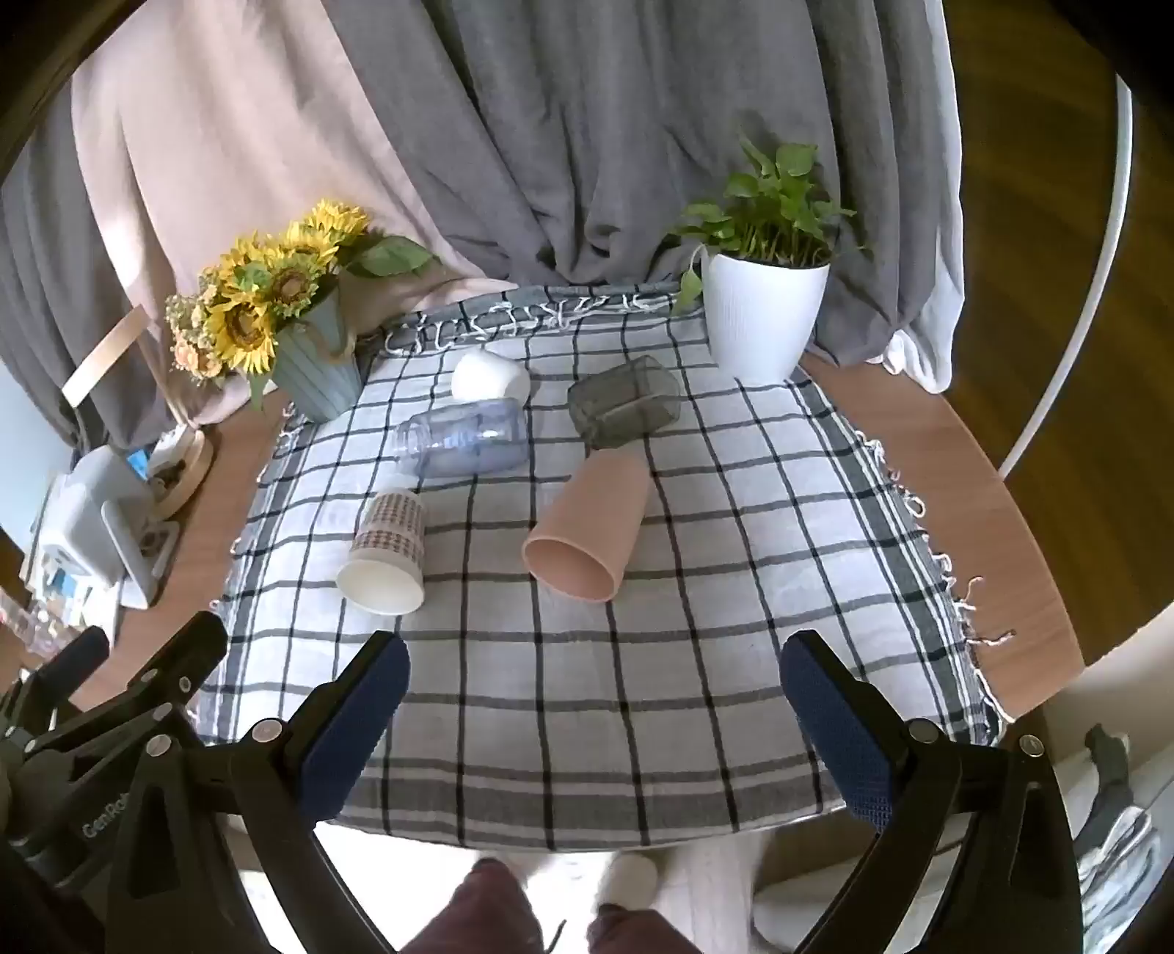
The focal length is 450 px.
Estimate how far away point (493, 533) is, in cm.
38.8
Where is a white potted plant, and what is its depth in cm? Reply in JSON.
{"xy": [764, 246], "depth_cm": 39.5}
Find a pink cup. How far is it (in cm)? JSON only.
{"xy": [580, 544], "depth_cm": 29.0}
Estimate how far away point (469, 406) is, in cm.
39.8
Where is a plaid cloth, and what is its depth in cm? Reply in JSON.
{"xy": [552, 720], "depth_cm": 28.6}
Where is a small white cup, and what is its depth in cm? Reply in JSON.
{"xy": [483, 376], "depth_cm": 44.1}
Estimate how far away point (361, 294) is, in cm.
52.4
